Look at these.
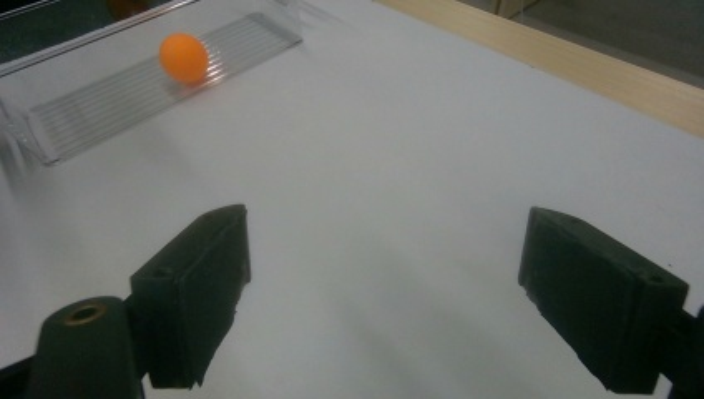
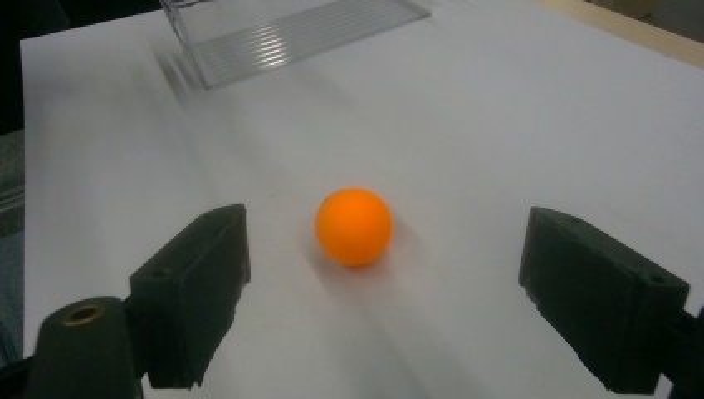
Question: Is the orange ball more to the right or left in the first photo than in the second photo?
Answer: left

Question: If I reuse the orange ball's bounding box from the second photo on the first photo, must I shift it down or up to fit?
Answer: up

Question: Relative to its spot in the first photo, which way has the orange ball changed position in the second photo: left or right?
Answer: right

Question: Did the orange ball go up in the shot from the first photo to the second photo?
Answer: no

